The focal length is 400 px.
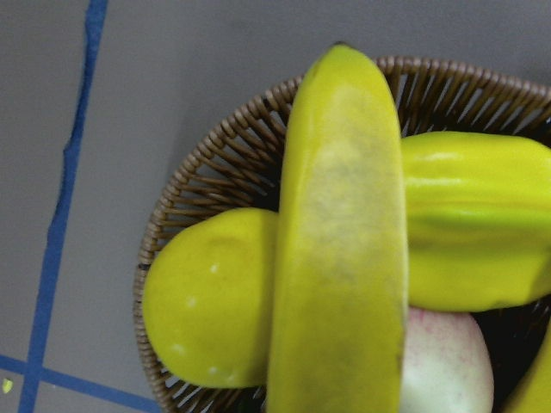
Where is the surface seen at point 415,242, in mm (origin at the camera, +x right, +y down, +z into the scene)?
(51, 14, 147)

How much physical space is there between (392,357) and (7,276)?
22.5cm

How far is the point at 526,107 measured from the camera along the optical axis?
15.5 centimetres

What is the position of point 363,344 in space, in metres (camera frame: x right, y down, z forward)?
(0.025, 0.040, 0.116)

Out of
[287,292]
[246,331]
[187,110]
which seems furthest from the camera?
[187,110]

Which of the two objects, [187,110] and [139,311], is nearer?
[139,311]

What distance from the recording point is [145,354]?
19.0 centimetres

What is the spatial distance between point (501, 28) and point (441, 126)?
0.061m

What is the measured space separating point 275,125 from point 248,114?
1.4 centimetres

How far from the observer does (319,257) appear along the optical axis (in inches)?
4.52

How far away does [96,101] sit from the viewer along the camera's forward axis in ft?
0.679

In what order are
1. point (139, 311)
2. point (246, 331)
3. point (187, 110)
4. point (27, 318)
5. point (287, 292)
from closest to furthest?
point (287, 292) < point (246, 331) < point (139, 311) < point (187, 110) < point (27, 318)

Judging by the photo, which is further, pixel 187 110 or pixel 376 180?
pixel 187 110

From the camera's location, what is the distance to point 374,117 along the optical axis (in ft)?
0.399

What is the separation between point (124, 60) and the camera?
0.201 meters

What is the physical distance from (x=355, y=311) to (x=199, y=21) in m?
0.157

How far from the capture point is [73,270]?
9.06 inches

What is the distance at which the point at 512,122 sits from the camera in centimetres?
16.4

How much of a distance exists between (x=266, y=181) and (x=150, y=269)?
68 millimetres

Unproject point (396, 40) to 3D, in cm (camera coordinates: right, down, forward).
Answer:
(5.8, -7.9, 19.2)

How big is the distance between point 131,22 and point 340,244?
0.159 metres

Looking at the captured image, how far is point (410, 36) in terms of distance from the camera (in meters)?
0.191

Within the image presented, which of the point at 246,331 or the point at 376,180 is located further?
the point at 246,331
